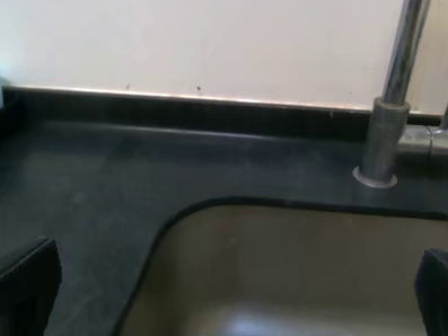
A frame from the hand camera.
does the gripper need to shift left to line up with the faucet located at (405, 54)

Nope.

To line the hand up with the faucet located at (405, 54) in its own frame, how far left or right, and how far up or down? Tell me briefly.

Move the gripper 15.2 centimeters right and 2.5 centimeters down.

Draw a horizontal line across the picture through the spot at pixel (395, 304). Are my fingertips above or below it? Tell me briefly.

In the picture, the fingertips are above the spot at pixel (395, 304).

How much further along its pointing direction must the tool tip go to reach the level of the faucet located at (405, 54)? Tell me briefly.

28.0 centimeters forward.

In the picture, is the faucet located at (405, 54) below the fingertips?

Nope.

